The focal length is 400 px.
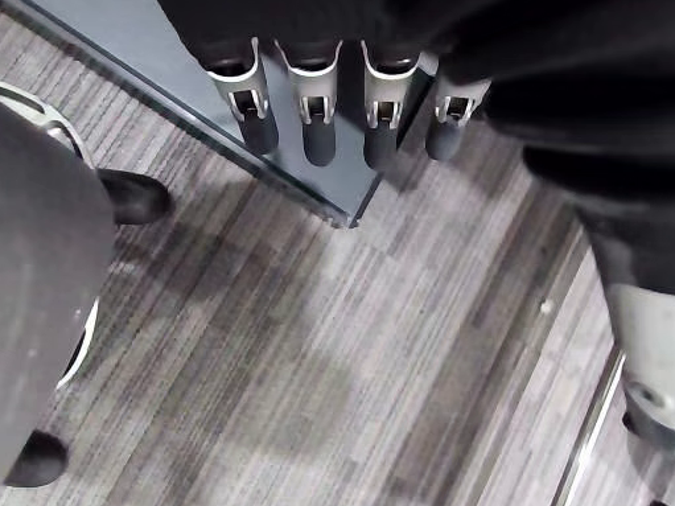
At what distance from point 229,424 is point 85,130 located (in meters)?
0.450

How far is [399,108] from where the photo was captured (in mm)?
149

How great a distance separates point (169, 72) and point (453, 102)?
391 millimetres

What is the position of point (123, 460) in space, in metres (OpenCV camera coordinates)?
(-0.292, 0.285, 0.574)

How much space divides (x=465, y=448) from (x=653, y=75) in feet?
2.821

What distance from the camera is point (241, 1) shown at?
76 mm

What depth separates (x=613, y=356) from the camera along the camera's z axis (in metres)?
0.734

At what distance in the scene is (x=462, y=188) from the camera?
29.29 inches

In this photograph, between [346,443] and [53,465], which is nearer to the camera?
[53,465]

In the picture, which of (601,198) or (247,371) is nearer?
(601,198)

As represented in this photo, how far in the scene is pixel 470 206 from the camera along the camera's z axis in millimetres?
753

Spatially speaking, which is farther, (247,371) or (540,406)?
(540,406)

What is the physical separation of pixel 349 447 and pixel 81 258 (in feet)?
2.136

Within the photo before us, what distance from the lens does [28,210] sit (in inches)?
4.62

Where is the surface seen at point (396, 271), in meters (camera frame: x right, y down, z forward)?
(0.106, 0.033, 0.702)

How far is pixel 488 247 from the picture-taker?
2.532 feet

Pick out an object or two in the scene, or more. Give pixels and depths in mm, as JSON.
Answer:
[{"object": "flat blue-grey panel", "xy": [105, 27], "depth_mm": 408}]

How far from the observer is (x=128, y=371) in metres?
0.570
